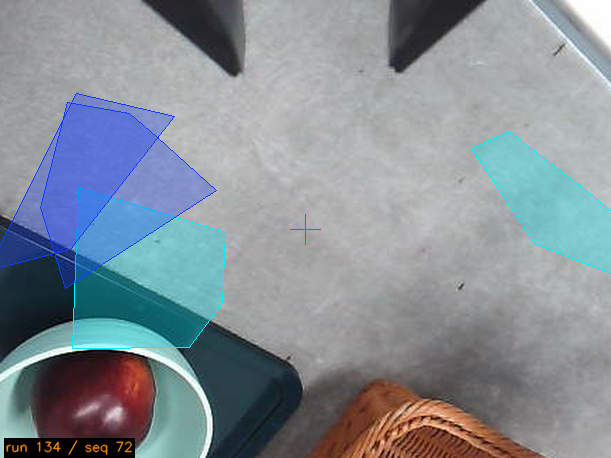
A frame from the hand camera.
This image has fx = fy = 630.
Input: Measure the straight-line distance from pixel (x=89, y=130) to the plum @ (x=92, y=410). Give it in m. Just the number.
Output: 0.137
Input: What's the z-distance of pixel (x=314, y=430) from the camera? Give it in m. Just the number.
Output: 0.442
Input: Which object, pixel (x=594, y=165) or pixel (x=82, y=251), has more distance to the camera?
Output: pixel (x=594, y=165)
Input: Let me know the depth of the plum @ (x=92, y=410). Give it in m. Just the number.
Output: 0.318
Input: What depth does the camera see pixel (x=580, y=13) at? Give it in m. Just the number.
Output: 0.348
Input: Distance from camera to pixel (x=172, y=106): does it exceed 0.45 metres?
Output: no
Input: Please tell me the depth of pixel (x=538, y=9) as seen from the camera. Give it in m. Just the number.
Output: 0.340
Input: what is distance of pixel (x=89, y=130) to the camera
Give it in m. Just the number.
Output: 0.313
